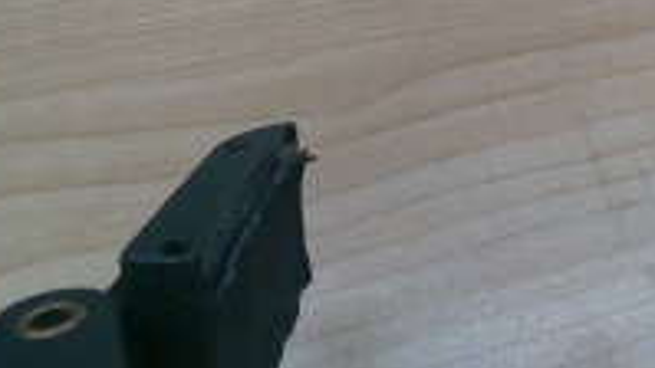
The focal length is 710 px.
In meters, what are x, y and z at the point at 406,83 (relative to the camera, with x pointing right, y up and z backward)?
(0.018, 0.022, -0.156)

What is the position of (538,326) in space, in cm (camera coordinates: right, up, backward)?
(3.8, -2.6, -12.7)

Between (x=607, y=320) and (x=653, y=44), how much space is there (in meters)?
0.068

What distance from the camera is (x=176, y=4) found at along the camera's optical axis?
174mm

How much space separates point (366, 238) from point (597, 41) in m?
0.071

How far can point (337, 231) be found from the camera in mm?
142

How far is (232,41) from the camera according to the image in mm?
167

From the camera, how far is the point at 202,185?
8.4cm

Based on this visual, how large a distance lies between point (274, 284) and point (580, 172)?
3.14 inches

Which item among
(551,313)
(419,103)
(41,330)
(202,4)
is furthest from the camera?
(202,4)

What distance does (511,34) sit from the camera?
159 millimetres

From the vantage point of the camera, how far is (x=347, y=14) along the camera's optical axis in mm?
167

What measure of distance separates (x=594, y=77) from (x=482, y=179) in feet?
0.121

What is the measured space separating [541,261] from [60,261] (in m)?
0.092

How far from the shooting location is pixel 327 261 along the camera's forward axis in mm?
139

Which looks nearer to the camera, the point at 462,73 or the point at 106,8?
the point at 462,73

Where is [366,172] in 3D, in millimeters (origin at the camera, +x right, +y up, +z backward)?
(9, 2, -147)

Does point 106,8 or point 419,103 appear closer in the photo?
point 419,103

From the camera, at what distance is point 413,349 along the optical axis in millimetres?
129

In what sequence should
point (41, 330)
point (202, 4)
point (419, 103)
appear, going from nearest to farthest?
point (41, 330) < point (419, 103) < point (202, 4)

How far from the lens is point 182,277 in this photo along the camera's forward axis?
0.229 ft

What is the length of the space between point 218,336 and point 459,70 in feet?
0.333

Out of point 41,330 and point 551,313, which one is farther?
point 551,313
